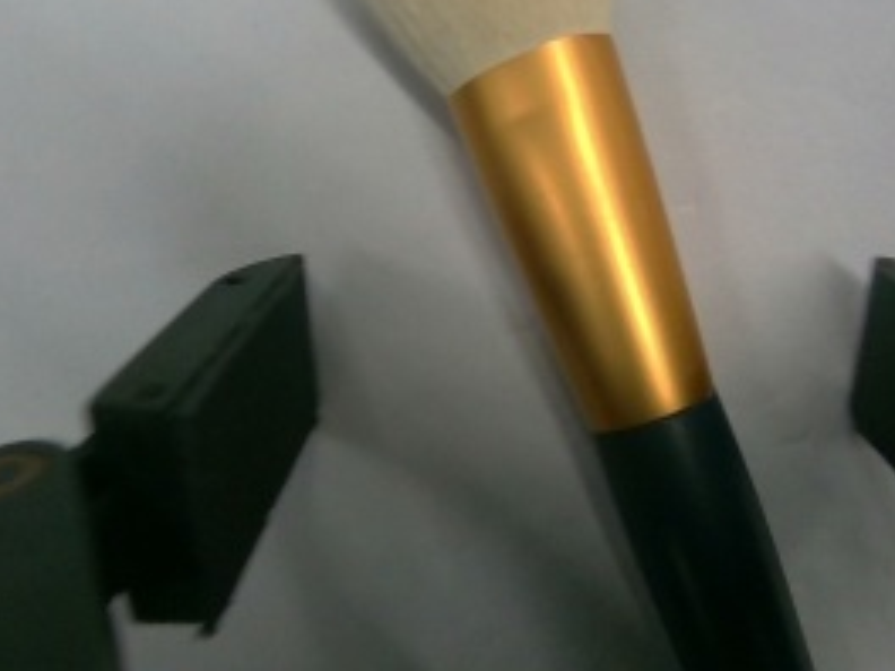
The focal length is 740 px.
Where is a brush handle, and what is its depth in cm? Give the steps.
Location: (686, 499)
Opposite edges: (646, 572), (769, 532)
Size in pixels = sqrt((769 - 646)**2 + (572 - 532)**2) = 129 px
Physical size ~ 1.6 cm
Distance from the camera = focal length * physical size / size in pixels = 740 * 1.6 / 129 = 9.2 cm
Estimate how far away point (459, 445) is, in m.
0.10
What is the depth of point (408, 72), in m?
0.11
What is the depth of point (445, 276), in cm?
10.4
